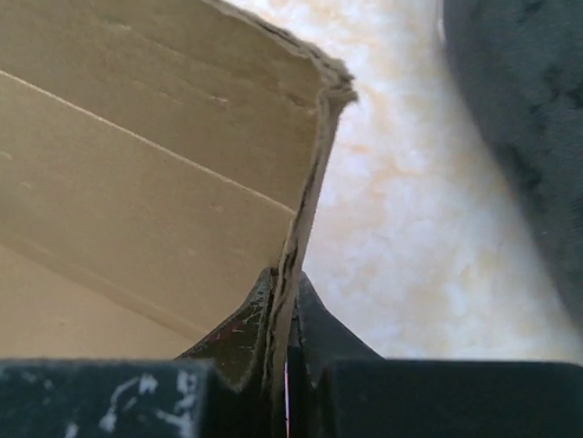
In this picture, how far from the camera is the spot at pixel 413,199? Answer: About 37.9 cm.
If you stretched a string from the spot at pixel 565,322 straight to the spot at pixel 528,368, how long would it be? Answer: About 38.1 cm.
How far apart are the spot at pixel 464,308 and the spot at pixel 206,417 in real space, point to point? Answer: About 35.0 cm.
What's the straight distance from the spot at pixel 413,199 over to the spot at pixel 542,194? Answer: About 11.3 cm.
